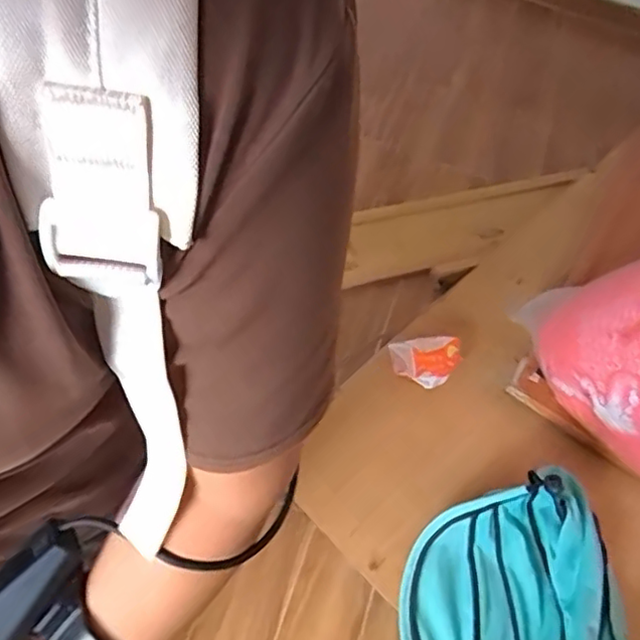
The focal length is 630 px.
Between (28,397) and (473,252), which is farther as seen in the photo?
(473,252)

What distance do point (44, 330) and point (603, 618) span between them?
1220 millimetres

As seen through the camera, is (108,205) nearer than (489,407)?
Yes

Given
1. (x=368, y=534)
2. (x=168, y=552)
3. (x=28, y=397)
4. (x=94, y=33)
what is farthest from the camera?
(x=368, y=534)

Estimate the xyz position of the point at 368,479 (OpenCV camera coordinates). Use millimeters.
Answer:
(109, 355, 1398)

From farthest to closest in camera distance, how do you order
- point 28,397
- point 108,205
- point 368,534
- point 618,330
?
point 368,534 > point 618,330 > point 28,397 > point 108,205

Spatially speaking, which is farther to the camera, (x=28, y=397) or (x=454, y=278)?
(x=454, y=278)

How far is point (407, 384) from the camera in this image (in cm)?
156.8

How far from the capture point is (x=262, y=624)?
1.175 metres

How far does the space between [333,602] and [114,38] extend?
121.6 centimetres

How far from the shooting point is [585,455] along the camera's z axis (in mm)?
1368

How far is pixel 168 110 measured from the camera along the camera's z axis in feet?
0.508

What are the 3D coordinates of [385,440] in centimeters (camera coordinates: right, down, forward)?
(15.7, 28.7, 149.7)

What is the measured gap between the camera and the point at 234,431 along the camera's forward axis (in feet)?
0.901

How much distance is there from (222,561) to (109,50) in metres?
0.275

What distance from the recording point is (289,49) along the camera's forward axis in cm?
16.0

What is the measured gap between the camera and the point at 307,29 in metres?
0.162

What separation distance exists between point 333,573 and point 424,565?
17.8 centimetres

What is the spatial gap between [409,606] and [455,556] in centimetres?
13.1

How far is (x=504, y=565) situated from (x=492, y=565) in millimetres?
23

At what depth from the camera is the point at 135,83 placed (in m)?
0.151

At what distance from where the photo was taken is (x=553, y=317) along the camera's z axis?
1.387m

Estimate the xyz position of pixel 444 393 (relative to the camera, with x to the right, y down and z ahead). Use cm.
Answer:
(30.1, 17.9, 152.0)
